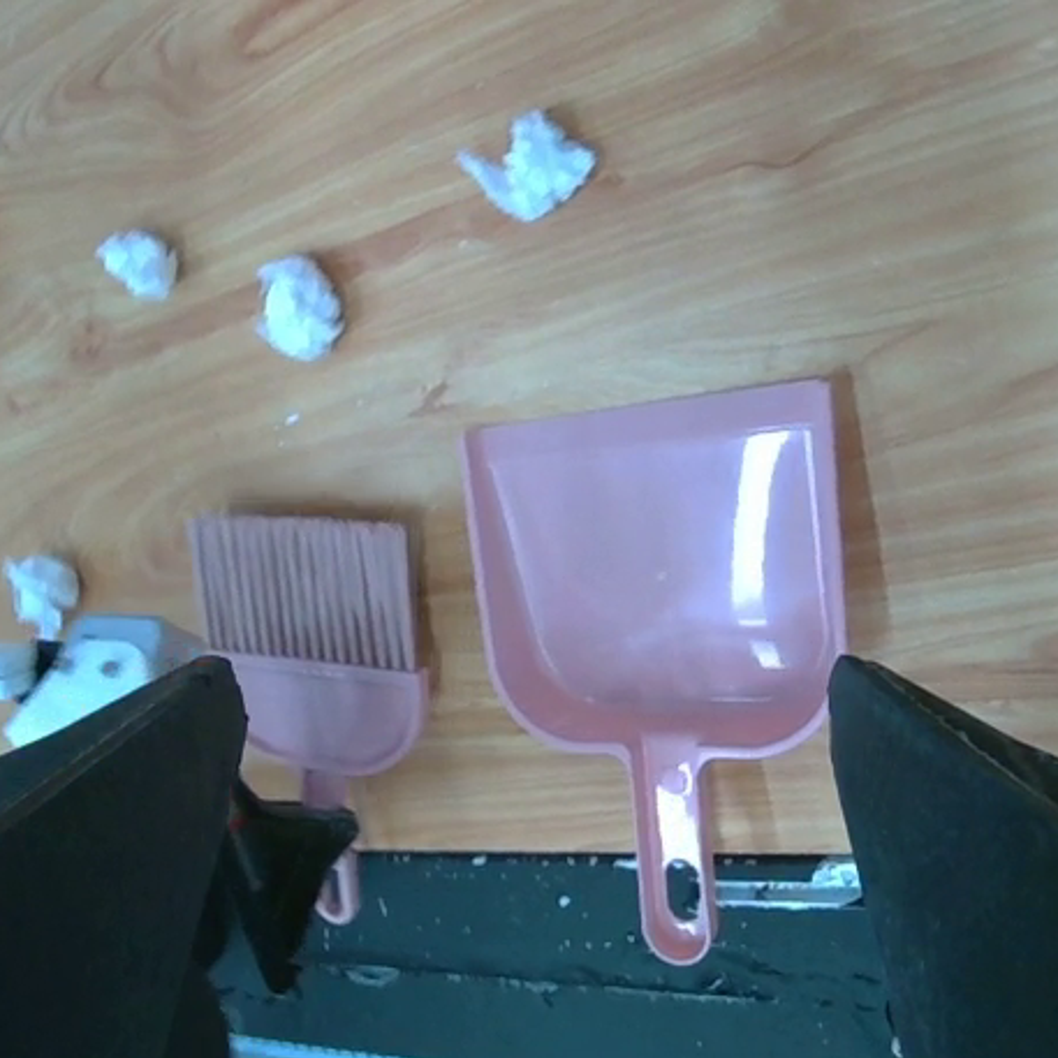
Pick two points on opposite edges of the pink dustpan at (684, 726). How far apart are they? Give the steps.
Real span ≈ 19.6 cm
Edges: (643, 407), (712, 937)
Span in the image = √((712 - 643)² + (937 - 407)²) = 534 px
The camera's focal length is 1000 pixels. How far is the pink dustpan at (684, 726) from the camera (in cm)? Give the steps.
Depth = focal length · real span / span in the image = 1000 · 19.6 / 534 = 36.7 cm
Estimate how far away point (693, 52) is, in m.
0.32
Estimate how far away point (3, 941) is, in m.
0.08
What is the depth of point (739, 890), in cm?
40.4
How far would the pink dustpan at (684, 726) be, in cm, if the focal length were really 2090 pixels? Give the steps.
Depth = focal length · real span / span in the image = 2090 · 19.6 / 534 = 76.7 cm
